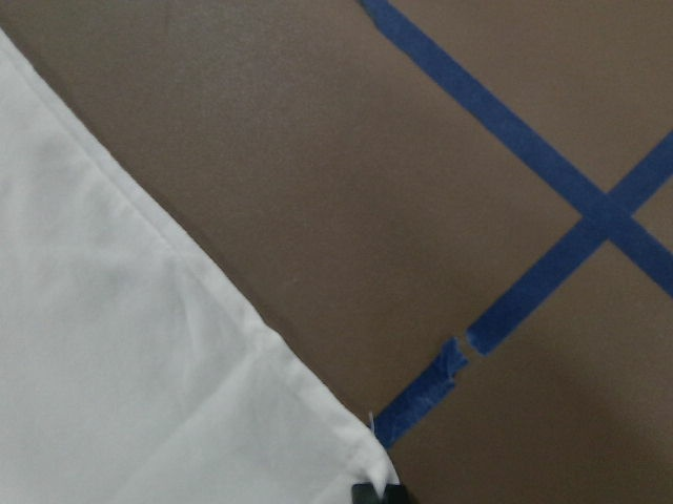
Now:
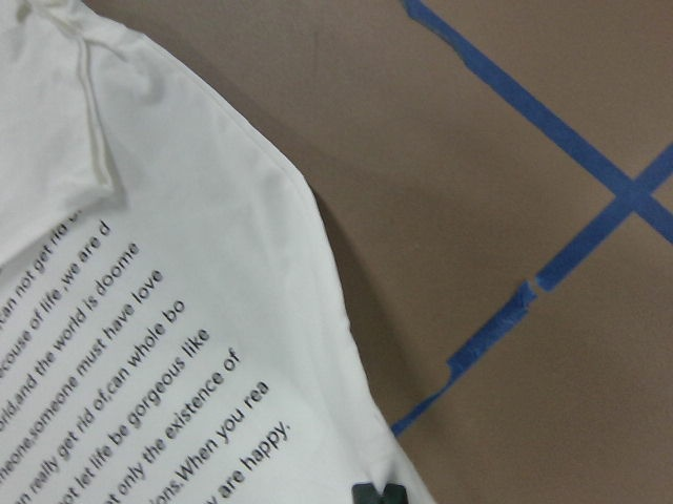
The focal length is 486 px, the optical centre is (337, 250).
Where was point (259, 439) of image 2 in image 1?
out of view
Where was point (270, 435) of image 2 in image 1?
out of view
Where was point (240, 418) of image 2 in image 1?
out of view
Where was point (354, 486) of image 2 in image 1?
moved
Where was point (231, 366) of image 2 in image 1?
out of view
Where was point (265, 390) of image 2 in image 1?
out of view
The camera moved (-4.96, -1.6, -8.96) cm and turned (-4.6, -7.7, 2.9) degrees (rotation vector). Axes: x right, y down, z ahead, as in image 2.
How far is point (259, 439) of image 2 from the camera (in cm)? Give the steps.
Match in image 1: out of view, so can't triangulate
Depth by eye ~ 23.5 cm
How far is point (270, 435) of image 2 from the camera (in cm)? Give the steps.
Match in image 1: out of view, so can't triangulate
Depth by eye ~ 23.3 cm
